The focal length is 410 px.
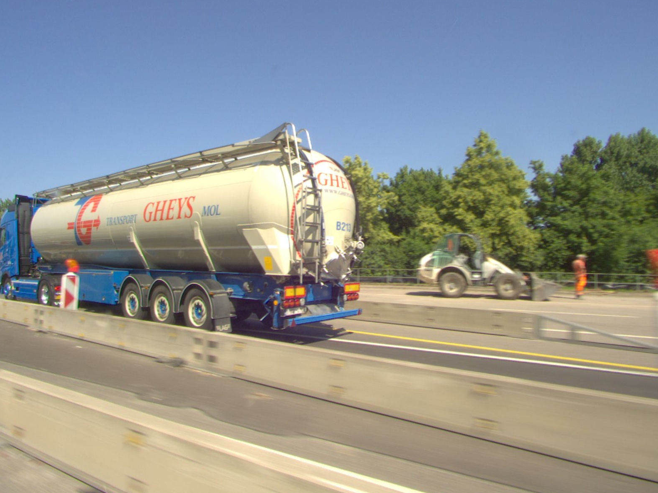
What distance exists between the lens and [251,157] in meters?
8.21

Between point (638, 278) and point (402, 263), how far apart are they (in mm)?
13620

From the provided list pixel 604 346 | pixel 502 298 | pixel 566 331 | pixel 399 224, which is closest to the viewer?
pixel 604 346

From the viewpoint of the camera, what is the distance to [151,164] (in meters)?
9.73

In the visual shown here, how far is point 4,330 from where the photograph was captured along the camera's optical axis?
8.50 meters

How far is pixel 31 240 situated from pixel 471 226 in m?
24.7

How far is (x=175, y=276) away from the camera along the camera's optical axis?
32.0ft

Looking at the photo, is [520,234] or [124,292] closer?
[124,292]

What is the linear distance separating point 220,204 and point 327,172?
2212mm

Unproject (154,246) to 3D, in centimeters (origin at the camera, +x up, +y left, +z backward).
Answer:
(1, 418, -968)

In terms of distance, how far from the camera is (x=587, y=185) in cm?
2939

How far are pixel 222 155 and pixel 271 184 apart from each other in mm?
1764

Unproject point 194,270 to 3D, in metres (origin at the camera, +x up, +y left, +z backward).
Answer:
(-0.52, 3.02, -9.13)

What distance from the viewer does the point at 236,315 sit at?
7.73 m

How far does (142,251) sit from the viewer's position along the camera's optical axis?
10.2 metres

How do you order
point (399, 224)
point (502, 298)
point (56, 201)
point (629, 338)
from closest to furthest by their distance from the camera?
point (629, 338), point (56, 201), point (502, 298), point (399, 224)

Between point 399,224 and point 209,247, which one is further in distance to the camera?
point 399,224

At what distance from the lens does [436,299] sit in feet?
55.8

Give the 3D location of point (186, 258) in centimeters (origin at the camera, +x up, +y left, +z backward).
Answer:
(-26, 329, -937)

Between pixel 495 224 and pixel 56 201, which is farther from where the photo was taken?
pixel 495 224

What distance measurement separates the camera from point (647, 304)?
15309 mm

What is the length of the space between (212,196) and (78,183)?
658 cm

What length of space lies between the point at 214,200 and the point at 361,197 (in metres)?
2.93
